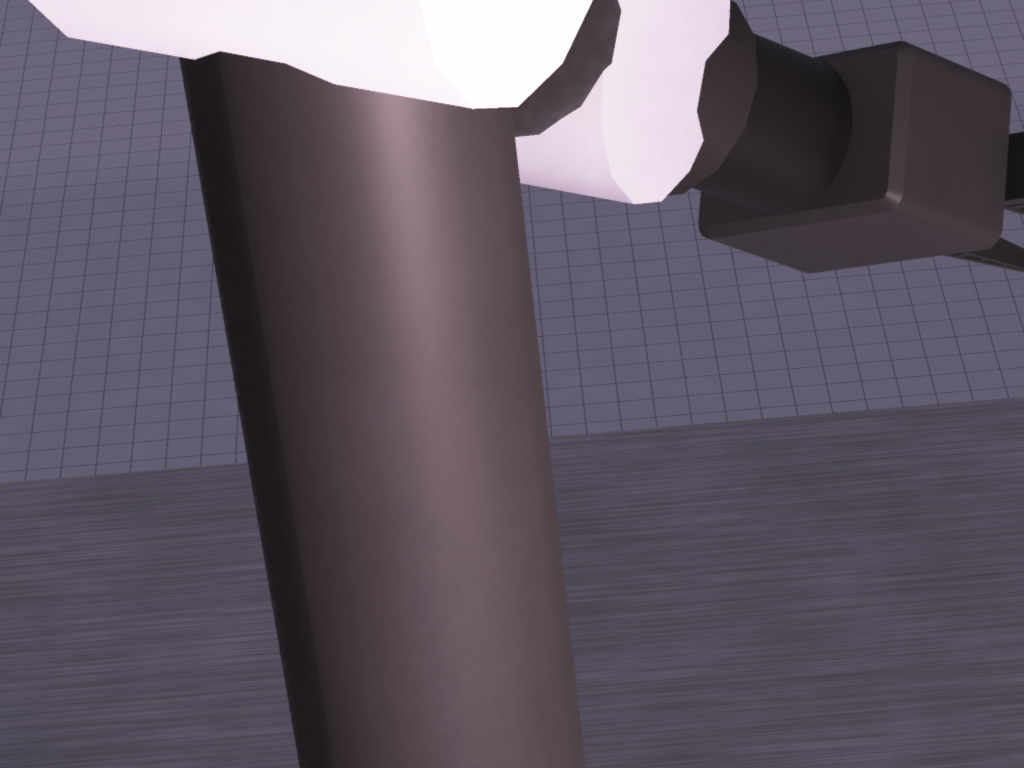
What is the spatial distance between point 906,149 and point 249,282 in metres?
0.439

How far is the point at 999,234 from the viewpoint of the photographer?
3.990ft

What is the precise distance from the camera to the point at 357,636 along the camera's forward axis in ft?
2.745

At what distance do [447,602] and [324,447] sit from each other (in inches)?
1.98

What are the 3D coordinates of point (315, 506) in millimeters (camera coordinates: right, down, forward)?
(-44, 28, 819)

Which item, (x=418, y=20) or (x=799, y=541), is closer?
(x=418, y=20)

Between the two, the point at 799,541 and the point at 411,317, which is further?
the point at 799,541

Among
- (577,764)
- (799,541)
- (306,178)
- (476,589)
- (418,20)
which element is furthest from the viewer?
(799,541)

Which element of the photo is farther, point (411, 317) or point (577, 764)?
point (577, 764)

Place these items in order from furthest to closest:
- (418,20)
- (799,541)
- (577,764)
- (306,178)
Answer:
(799,541), (577,764), (306,178), (418,20)

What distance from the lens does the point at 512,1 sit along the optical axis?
0.745m

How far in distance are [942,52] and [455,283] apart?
98.89 inches

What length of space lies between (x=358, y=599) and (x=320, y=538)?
0.057ft

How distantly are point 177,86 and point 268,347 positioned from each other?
8.321 ft

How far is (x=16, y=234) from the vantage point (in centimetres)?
309.1

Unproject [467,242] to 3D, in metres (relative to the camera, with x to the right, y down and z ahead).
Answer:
(-0.010, -0.031, 0.785)

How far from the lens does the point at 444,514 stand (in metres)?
0.817

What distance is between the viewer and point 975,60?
10.610 feet

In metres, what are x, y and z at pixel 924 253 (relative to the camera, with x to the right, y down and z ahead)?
(0.140, -0.044, 1.233)

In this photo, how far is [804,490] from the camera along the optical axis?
5.057 feet

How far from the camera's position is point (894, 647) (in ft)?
4.728

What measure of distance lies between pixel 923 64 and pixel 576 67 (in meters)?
0.212

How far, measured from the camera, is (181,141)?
3.215m
